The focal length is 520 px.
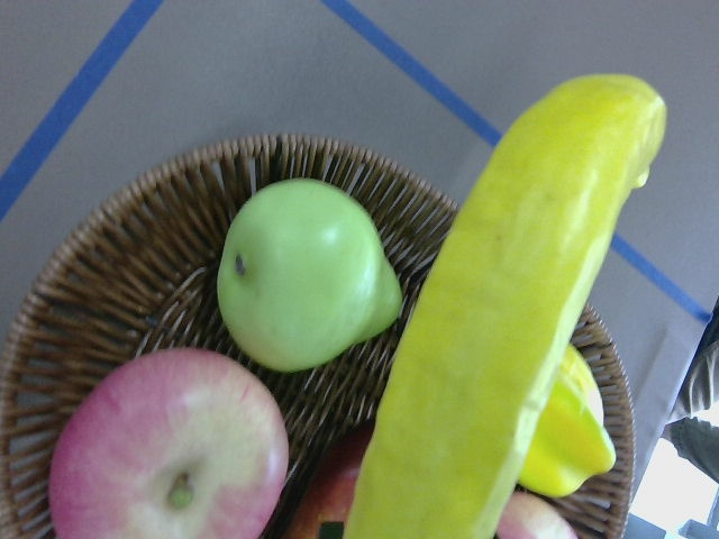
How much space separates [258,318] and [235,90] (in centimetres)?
12.4

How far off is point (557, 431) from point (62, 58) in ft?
0.92

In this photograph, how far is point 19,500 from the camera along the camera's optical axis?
19.0 centimetres

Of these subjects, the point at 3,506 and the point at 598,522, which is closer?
the point at 3,506

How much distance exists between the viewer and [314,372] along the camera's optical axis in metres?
0.26

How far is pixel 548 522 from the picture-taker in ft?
0.76

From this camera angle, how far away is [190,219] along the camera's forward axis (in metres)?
0.23

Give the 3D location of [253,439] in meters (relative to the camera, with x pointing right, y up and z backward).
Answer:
(-0.038, -0.062, -0.186)

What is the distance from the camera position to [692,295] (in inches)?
14.72

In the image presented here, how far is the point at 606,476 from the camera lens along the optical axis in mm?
283

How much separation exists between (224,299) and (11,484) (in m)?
0.10

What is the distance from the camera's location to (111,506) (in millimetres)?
169

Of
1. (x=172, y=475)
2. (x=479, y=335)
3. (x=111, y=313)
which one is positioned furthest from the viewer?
(x=111, y=313)

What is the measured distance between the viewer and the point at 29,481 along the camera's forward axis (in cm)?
19.6

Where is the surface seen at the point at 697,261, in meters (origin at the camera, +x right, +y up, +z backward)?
(0.245, 0.005, -0.375)

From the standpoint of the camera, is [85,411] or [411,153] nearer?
[85,411]

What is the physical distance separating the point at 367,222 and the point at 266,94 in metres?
0.10

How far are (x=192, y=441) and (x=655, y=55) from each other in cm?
38.2

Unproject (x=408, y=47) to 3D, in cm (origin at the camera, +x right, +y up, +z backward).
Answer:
(2.7, 12.5, -29.3)

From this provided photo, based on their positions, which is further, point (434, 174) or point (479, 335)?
point (434, 174)

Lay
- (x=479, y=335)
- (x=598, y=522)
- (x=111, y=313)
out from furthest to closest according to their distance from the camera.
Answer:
(x=598, y=522) → (x=111, y=313) → (x=479, y=335)

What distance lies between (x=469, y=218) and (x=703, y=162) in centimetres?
33.6

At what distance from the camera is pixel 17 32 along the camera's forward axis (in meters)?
0.23
